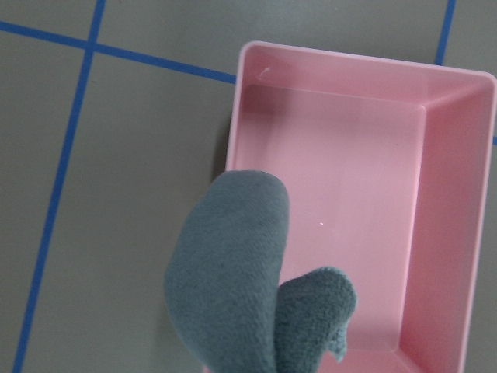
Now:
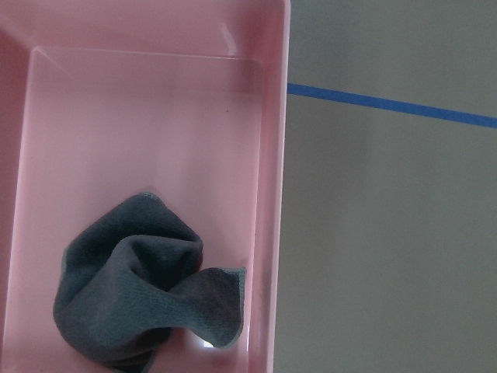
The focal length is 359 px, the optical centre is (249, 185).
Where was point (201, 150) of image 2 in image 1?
[375, 174]
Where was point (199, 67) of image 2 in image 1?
[377, 108]
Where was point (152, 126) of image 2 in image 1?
[339, 153]
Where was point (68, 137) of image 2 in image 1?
[274, 158]
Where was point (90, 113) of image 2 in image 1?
[292, 140]
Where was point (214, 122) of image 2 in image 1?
[386, 153]
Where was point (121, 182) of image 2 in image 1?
[313, 196]
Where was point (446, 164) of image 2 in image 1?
out of view
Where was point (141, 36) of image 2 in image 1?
[347, 86]
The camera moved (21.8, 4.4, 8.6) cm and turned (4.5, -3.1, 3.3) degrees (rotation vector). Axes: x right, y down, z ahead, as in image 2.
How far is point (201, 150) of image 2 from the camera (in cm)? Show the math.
Match in image 1: (375, 174)
Lens distortion: small
With the camera's turn undone = (375, 174) rotated by (-4.5, 3.1, -3.3) degrees = (397, 194)
Shift in x = 397 - 201 = 196 px
Pixels from centre = 397 - 249 = 148 px
Depth = (focal length * move right - pixels from centre * move ahead) / shift = (359 * 21.8 - 148 * 8.6) / 196 = (7826.2 - 1272.8) / 196 = 6553.4 / 196 = 33.4 cm
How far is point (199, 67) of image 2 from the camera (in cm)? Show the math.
Match in image 1: (377, 108)
Lens distortion: small
With the camera's turn undone = (377, 108) rotated by (-4.5, 3.1, -3.3) degrees = (393, 128)
Shift in x = 393 - 199 = 194 px
Pixels from centre = 393 - 249 = 144 px
Depth = (focal length * move right - pixels from centre * move ahead) / shift = (359 * 21.8 - 144 * 8.6) / 194 = (7826.2 - 1238.4) / 194 = 6587.8 / 194 = 34.0 cm
